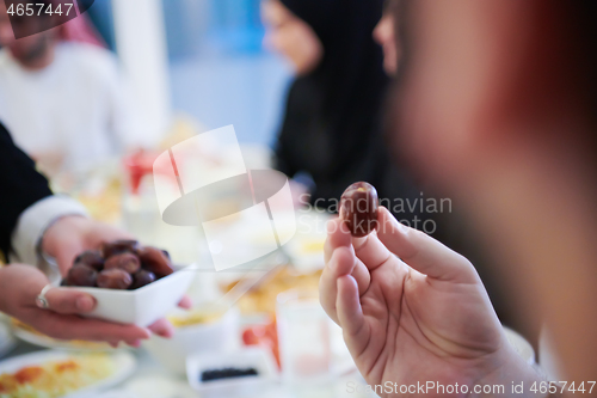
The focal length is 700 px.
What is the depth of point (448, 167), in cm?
63.6
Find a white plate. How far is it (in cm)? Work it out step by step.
Location: (141, 299)
Endpoints: (84, 314), (190, 283)
Size in the image = √((190 - 84)² + (314 - 283)²) = 110 px
Physical size ≈ 10.5 cm
Distance from the camera = focal length × physical size / size in the image = 700 × 10.5 / 110 = 66.8 cm
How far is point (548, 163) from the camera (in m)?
0.57
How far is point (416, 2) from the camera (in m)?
0.65
